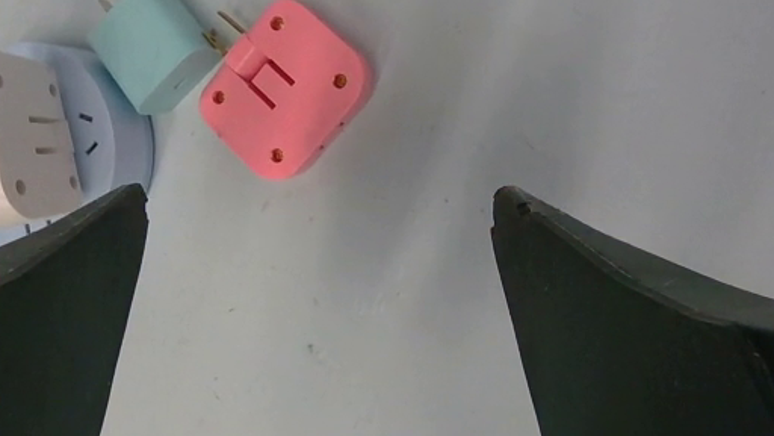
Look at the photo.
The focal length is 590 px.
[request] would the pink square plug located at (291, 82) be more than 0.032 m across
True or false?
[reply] true
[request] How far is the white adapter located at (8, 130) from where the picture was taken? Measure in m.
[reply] 0.210 m
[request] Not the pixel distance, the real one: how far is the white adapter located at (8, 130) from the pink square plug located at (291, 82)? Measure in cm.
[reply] 10.6 cm
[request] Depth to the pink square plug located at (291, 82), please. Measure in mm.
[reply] 240 mm
